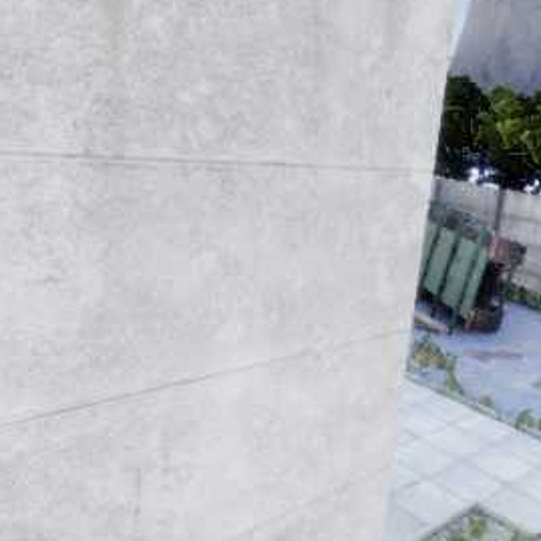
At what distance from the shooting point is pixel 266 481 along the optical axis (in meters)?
4.82

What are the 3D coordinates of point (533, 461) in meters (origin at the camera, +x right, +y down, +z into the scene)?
(4.83, 3.50, 11.01)

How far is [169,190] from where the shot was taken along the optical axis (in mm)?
3776

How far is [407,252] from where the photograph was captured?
5.19 metres

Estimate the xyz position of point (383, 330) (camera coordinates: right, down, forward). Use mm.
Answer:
(958, 505, 5243)

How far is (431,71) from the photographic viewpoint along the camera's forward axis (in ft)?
15.9

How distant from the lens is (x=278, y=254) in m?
4.37

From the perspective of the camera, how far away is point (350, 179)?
181 inches

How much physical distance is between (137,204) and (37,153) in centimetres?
56

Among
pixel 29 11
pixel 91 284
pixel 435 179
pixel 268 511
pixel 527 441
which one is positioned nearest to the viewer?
pixel 29 11

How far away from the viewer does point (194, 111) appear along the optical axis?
12.3 ft

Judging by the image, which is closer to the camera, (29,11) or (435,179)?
(29,11)

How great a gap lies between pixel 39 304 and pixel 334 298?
2.09 m

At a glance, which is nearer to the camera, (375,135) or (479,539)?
(375,135)

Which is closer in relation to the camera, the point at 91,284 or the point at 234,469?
the point at 91,284

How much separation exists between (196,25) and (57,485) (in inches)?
104

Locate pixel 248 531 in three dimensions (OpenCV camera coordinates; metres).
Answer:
(-0.13, 1.95, 4.83)

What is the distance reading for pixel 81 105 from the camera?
3384 mm

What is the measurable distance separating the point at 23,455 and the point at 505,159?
23740 millimetres

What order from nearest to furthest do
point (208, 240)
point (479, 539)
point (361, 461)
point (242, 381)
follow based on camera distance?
1. point (208, 240)
2. point (242, 381)
3. point (361, 461)
4. point (479, 539)

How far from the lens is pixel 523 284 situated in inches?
883

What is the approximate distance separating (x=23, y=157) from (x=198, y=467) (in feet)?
7.36

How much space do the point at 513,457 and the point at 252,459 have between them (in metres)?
8.18
